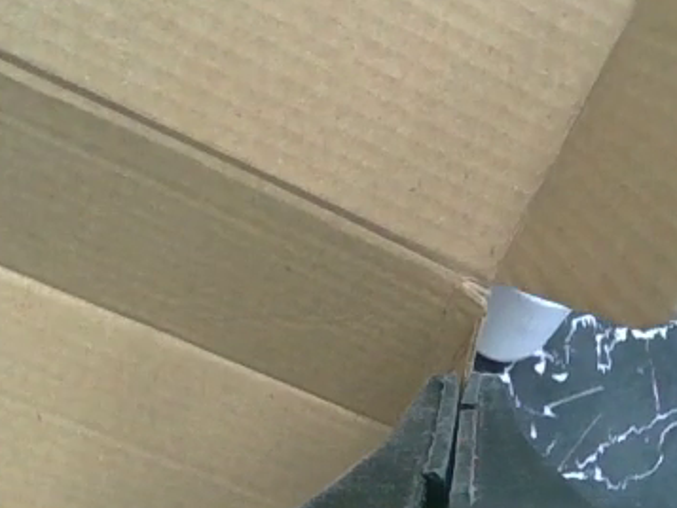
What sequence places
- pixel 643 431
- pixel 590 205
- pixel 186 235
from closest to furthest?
pixel 590 205, pixel 186 235, pixel 643 431

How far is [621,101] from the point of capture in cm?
13.0

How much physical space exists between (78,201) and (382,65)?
2.30 inches

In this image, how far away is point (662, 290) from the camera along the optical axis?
11.3 centimetres

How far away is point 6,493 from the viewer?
0.576ft

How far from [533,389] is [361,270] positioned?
155 millimetres

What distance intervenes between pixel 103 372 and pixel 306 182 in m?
0.06

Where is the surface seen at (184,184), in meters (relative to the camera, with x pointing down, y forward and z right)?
(-0.012, 0.152, -0.026)

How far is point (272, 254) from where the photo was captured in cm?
15.5

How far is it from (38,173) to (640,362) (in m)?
0.23

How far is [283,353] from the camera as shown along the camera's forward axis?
162mm

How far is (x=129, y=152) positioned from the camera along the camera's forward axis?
0.15 m

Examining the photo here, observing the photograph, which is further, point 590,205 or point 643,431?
point 643,431

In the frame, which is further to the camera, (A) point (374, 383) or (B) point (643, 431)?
(B) point (643, 431)

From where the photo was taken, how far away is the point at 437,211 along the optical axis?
0.487 feet

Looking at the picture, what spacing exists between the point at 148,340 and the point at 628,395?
19.7 cm

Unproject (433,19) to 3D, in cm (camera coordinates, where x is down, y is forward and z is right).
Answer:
(-3.9, 13.8, 1.6)

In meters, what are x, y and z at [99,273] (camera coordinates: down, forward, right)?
(0.004, 0.161, -0.042)

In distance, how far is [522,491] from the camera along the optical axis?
0.09 meters

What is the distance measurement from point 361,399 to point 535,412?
0.14 meters

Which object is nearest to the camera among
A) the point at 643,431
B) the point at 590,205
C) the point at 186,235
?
the point at 590,205

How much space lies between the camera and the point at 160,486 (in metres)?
0.17
